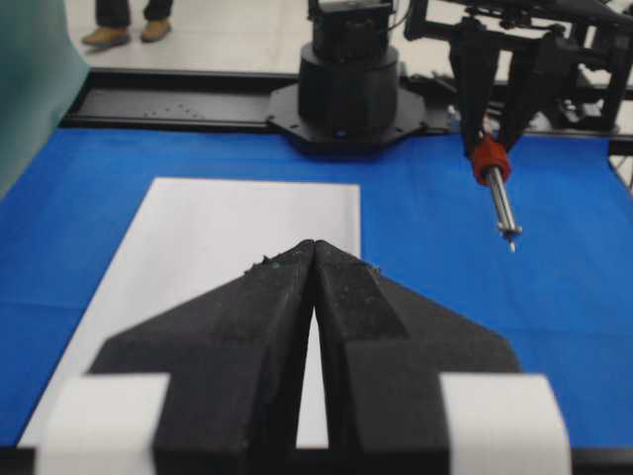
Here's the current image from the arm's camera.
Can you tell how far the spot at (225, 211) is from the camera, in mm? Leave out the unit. 597
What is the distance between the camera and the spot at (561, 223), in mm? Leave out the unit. 591
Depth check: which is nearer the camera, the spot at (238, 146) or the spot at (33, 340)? spot at (33, 340)
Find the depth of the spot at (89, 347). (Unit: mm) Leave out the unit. 441
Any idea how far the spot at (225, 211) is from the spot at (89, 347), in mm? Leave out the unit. 201
